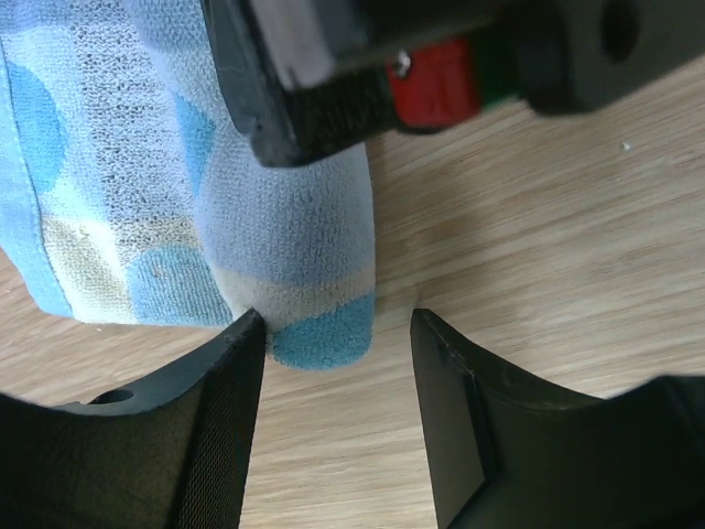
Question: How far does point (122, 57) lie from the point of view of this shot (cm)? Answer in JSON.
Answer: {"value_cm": 13.2}

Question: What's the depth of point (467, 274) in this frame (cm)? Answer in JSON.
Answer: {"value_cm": 14.2}

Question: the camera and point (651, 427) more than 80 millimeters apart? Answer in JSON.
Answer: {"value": false}

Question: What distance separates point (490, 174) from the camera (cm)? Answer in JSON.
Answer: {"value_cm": 12.8}

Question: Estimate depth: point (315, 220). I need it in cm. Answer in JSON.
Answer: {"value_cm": 12.1}

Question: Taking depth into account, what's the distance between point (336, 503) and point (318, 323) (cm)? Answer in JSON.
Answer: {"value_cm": 11.0}

